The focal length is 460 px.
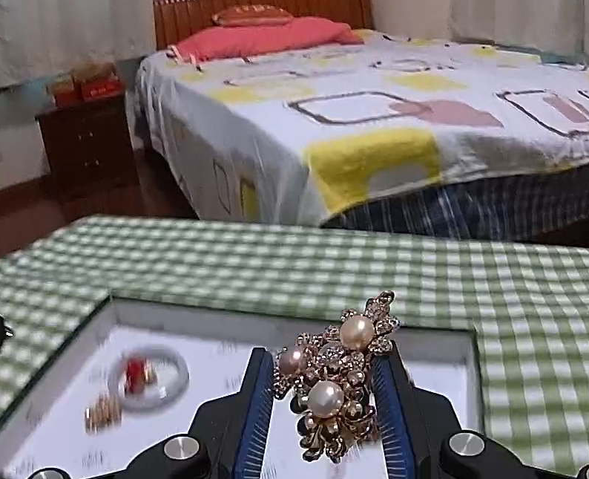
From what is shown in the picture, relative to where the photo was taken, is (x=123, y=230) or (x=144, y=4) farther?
(x=144, y=4)

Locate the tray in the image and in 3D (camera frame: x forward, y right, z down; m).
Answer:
(472, 389), at (0.290, 0.124, 0.106)

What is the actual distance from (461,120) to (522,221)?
25.1cm

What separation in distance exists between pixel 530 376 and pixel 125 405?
320 mm

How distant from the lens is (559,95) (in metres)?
1.008

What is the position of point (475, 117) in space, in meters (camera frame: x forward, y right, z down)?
(0.782, 0.334, -0.229)

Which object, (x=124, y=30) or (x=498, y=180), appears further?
(x=124, y=30)

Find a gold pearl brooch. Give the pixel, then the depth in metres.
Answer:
[337,389], 0.110 metres

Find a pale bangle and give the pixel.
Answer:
(152,382)

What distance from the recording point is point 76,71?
2073mm

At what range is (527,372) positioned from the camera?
32.0 cm

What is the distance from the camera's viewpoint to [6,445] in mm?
272

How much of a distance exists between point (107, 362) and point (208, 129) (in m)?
0.756

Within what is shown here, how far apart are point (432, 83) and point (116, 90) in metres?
1.659

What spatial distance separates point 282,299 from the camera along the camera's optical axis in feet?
1.497

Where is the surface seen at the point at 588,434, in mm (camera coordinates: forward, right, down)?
(253, 208, 140)

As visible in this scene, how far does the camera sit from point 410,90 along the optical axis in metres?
0.986

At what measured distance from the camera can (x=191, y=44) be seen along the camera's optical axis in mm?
2134

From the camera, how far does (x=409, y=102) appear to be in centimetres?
87.3
